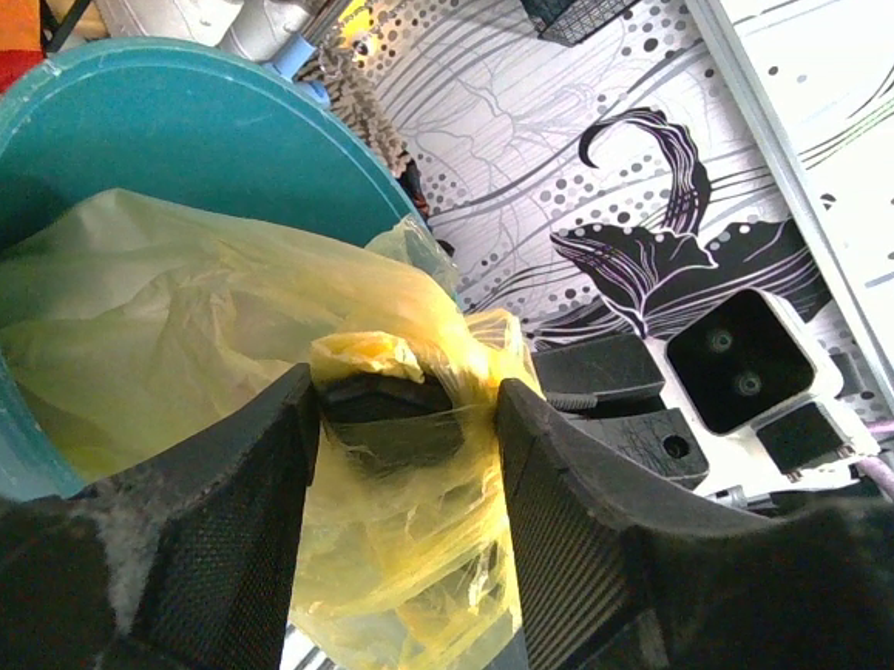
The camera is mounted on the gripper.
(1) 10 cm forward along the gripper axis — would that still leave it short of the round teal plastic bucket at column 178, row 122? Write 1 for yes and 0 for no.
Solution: 1
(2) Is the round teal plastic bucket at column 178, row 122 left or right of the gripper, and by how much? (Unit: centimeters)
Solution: Best guess: 11.7 cm left.
